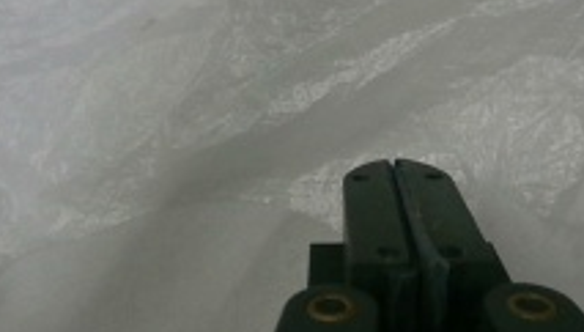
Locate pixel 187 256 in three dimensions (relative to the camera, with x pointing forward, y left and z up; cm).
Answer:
(12.2, 2.1, -1.8)

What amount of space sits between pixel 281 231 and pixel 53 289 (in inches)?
1.96

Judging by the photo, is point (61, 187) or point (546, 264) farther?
point (61, 187)

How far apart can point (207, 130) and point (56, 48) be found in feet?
0.146

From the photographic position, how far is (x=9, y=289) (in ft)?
0.427

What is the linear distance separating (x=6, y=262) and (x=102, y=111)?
38 mm

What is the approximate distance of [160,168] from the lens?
0.424 ft

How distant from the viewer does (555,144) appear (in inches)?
4.31

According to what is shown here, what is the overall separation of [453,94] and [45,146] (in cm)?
9.0

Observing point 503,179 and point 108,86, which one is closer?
point 503,179

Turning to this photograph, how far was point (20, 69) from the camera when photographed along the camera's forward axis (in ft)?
0.475

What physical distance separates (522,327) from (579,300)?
4.8 cm

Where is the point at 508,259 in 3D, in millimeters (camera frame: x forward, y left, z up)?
(105, -39, -17)

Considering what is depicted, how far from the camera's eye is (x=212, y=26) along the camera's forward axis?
0.136m

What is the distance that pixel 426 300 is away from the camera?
0.237 feet

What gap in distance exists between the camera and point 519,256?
10.4 centimetres

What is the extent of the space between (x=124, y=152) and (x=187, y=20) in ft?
0.108

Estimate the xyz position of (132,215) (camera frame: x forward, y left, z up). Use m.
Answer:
(0.128, 0.033, -0.010)

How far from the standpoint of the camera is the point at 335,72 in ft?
0.411

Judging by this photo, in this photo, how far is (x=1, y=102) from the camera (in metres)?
0.143

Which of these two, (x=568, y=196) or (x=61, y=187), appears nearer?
(x=568, y=196)
